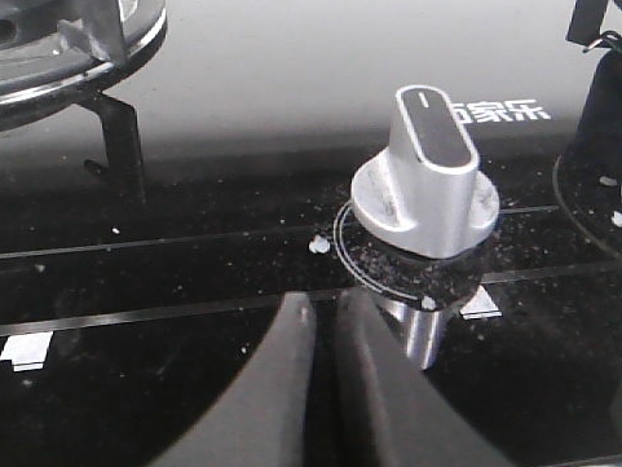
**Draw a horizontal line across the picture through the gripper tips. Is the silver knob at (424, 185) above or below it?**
Above.

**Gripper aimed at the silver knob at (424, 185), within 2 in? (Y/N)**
Y.

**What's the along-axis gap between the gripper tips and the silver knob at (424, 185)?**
About 5.1 cm.

